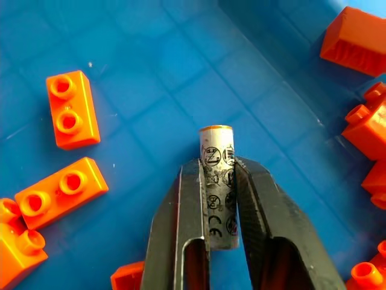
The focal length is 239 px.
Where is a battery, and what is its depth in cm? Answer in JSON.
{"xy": [215, 142], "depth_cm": 9.1}
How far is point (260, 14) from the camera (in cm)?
12.2
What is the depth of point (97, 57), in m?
0.114
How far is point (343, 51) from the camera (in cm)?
10.8
